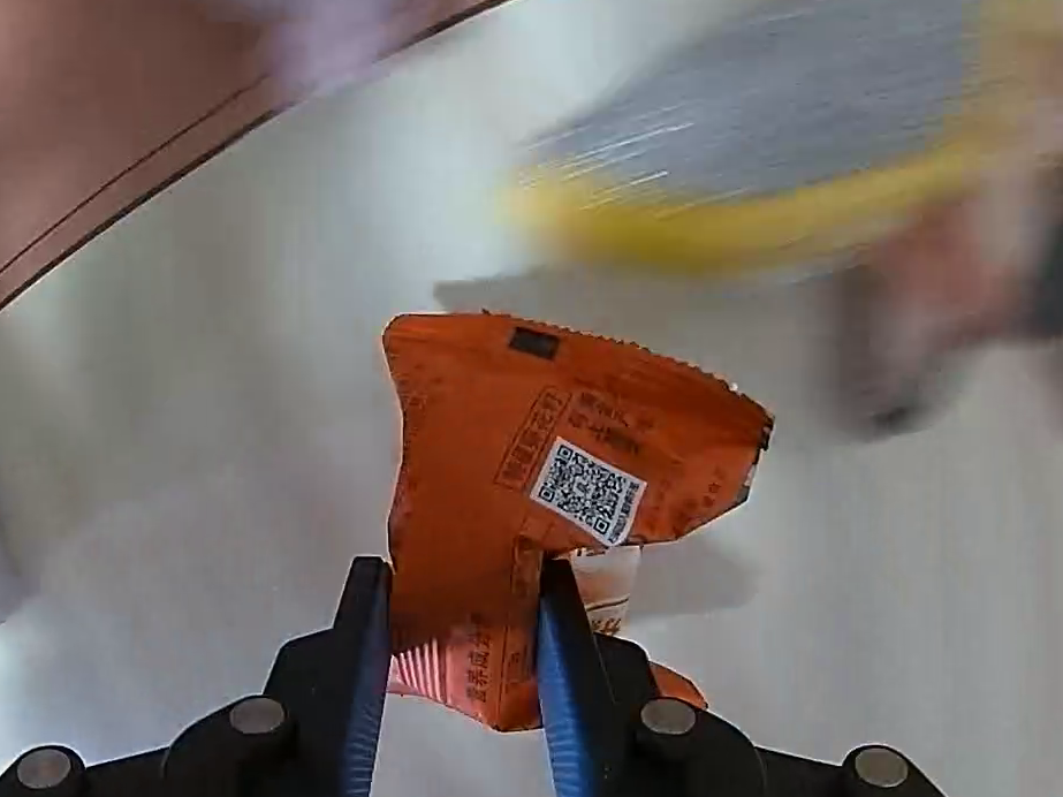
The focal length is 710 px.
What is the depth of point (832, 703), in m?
0.156
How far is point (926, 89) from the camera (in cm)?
13.0
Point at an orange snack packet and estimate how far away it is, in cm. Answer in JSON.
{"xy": [544, 440], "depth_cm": 11.0}
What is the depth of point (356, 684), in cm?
8.4
